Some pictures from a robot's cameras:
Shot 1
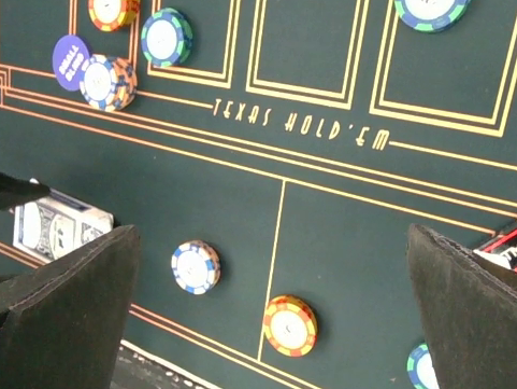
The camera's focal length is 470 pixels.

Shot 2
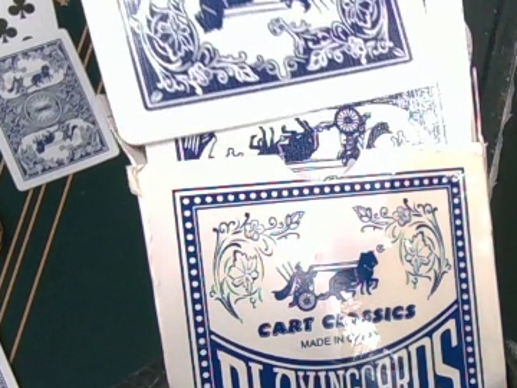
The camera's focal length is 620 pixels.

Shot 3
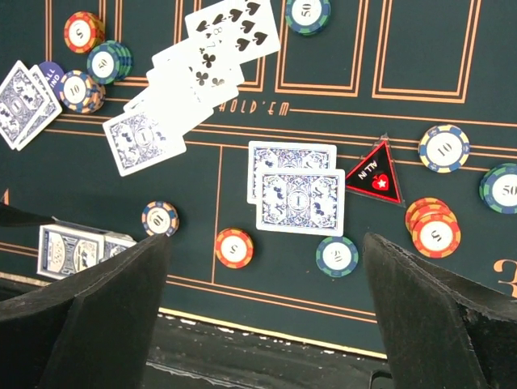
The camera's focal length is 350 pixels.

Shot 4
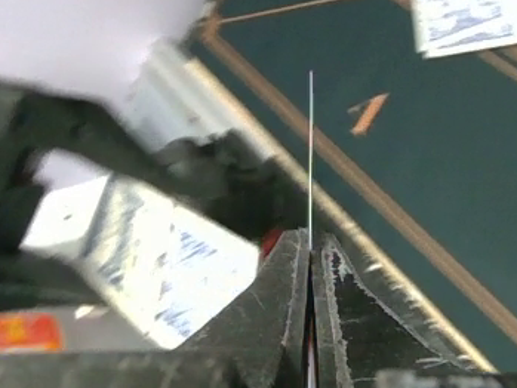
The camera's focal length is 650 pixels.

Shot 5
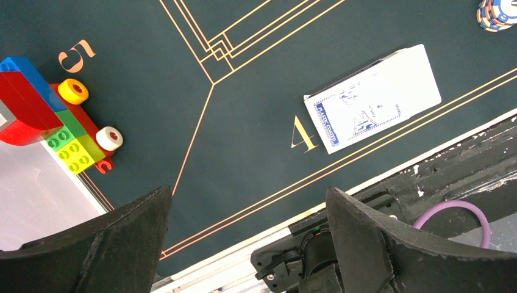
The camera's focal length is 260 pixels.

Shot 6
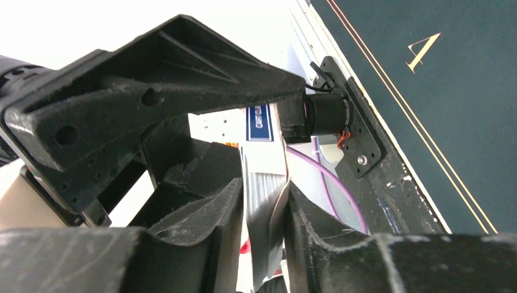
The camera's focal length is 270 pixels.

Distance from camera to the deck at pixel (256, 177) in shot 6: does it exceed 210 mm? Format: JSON {"answer": false}
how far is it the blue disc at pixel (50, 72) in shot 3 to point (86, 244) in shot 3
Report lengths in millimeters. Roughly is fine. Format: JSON {"answer_mm": 200}
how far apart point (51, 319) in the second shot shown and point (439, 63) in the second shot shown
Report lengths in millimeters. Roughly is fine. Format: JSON {"answer_mm": 335}
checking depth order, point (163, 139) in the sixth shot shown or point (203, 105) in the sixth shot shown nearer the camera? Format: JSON {"answer": "point (203, 105) in the sixth shot shown"}
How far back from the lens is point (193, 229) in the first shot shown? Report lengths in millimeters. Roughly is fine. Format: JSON {"answer_mm": 379}
